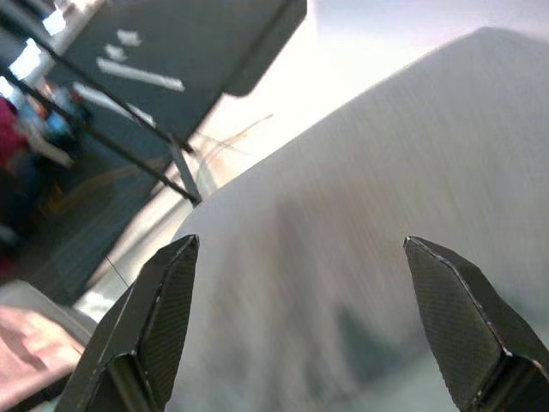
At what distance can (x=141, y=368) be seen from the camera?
0.223 feet

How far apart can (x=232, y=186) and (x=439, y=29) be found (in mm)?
217

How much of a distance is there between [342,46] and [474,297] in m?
0.346

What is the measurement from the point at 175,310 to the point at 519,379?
74mm

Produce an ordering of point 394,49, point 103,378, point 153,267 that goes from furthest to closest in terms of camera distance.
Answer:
1. point 394,49
2. point 153,267
3. point 103,378

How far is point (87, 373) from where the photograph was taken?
6.4cm

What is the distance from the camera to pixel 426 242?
10.5cm

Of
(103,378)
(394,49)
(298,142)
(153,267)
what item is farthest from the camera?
(394,49)

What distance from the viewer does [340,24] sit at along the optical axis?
0.352 m

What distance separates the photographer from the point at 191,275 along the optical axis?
4.06 inches

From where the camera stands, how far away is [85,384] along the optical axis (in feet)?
0.205

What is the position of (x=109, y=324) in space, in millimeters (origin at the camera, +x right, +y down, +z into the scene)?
(-35, 26, 73)

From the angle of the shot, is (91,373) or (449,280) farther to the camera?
(449,280)

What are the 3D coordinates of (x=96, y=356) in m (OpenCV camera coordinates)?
(-0.034, 0.029, 0.066)

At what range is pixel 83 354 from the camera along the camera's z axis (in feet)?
0.226

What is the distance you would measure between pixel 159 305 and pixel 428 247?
7.5cm

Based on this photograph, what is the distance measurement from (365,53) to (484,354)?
34.4 centimetres

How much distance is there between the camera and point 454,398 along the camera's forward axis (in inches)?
3.24

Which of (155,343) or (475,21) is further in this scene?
(475,21)

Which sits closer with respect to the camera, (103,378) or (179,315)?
(103,378)

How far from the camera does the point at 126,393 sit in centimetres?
6.9

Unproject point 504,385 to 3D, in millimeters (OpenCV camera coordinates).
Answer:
(45, 36, 68)
